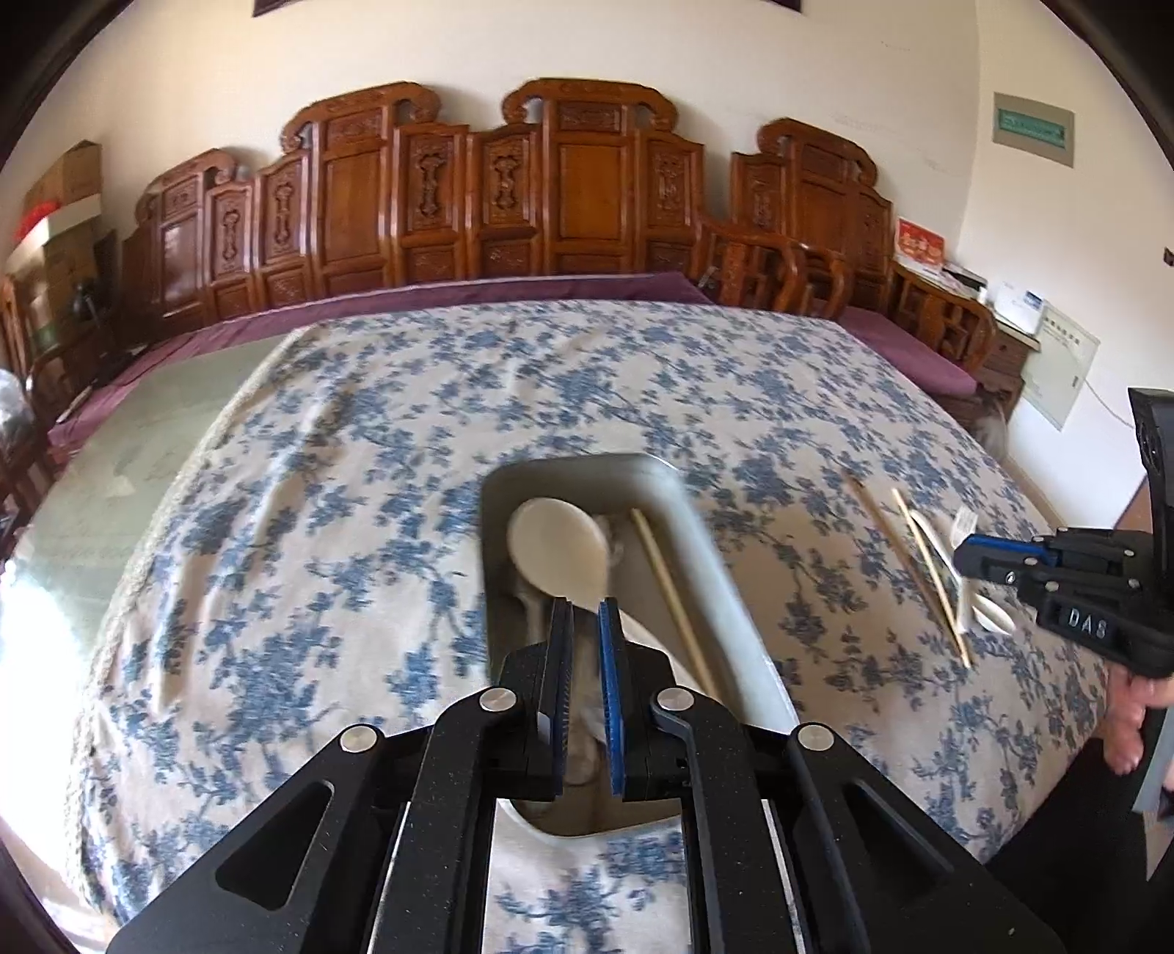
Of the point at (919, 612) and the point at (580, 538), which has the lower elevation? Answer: point at (919, 612)
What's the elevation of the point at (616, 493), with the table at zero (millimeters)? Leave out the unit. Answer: 24
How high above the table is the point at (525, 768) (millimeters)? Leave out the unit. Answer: 143
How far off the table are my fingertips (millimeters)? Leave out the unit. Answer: 108
